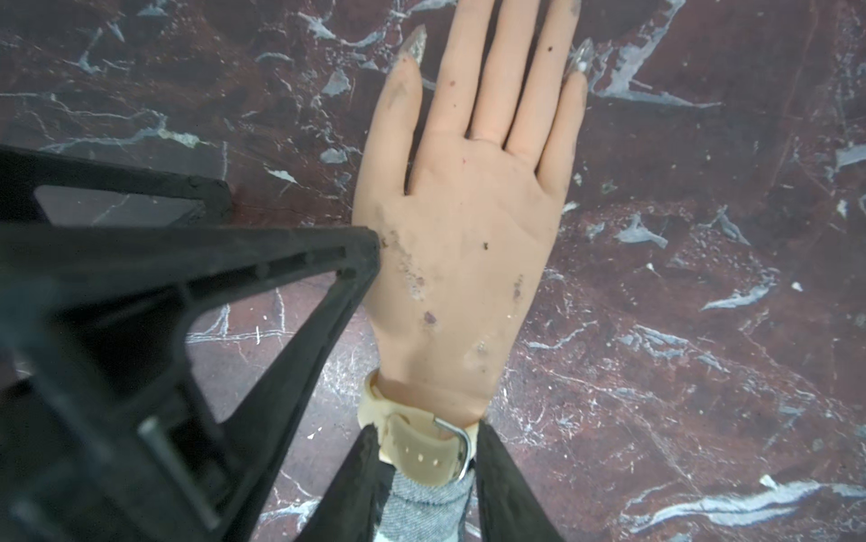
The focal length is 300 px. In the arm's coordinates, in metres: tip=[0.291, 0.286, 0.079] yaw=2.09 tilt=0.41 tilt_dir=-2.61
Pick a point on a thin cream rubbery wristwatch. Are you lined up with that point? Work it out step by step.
Thin cream rubbery wristwatch: pixel (428, 448)
Spot straight below the gripper: (428, 412)
Offset right in the image ≈ 0.000 m
Offset up in the image ≈ -0.009 m
Image right, in the arm's axes = (cos(yaw), sin(yaw)) = (cos(2.09), sin(2.09)) = (-0.496, 0.868)
Image up, in the arm's axes = (-sin(yaw), cos(yaw)) = (-0.868, -0.496)
Move = offset right · image right + offset up · image up = 0.000 · (-0.496, 0.868) + (-0.009) · (-0.868, -0.496) = (0.008, 0.004) m
New position = tip + move = (0.291, 0.286) + (0.008, 0.004) = (0.299, 0.290) m
Distance to move = √(0.008² + 0.004²) = 0.009 m
Lined up (within 0.02 m)? 0.009 < 0.02, so yes
